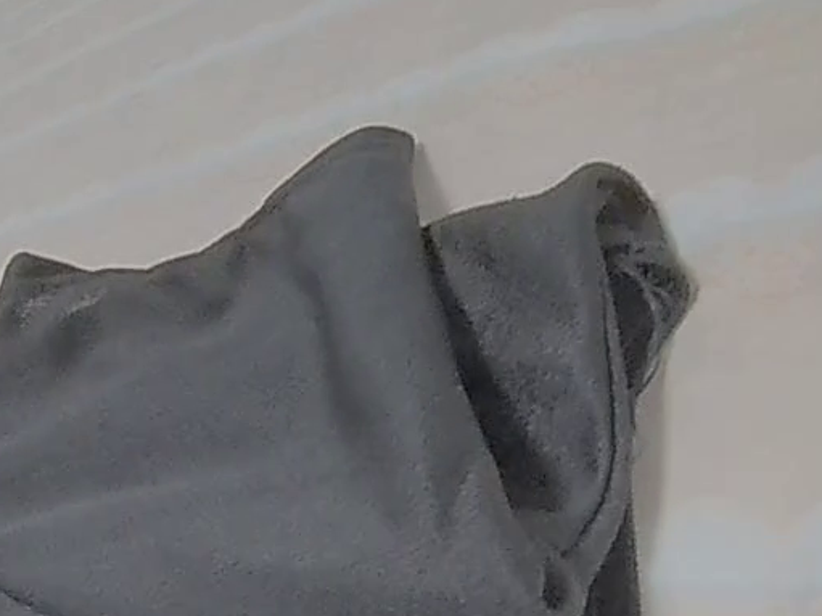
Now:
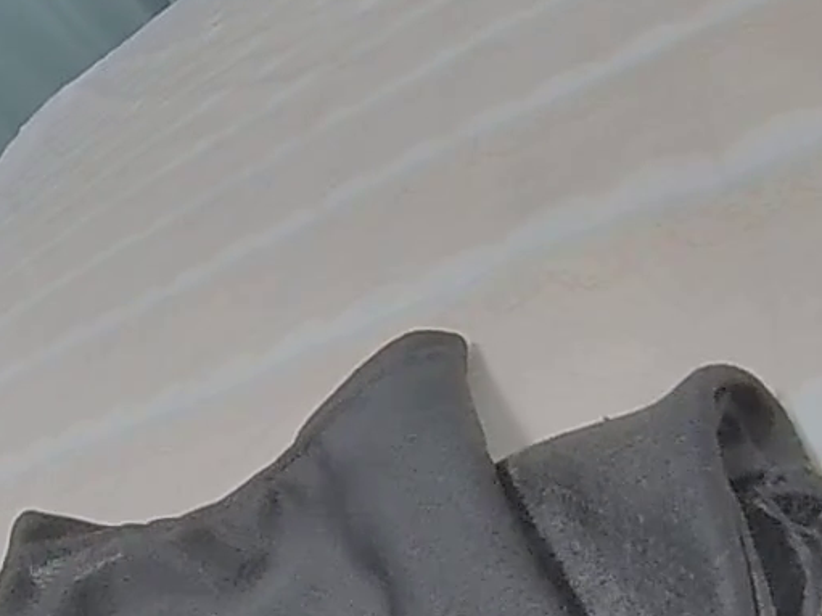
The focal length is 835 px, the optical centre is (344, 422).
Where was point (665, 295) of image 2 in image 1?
[580, 116]
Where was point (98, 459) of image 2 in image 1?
[71, 227]
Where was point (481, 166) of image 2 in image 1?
out of view
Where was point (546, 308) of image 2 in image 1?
[482, 118]
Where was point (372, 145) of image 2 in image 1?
out of view
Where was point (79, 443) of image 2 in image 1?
[52, 215]
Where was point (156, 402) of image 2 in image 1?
[129, 181]
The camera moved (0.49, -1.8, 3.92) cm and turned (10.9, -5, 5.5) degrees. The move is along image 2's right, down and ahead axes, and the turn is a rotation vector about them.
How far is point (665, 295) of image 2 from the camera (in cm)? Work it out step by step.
In image 1: (580, 116)
Lens distortion: too large to triangulate
Depth ≈ 16.4 cm
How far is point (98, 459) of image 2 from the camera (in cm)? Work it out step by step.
In image 1: (71, 227)
Lens distortion: too large to triangulate
Depth ≈ 28.6 cm
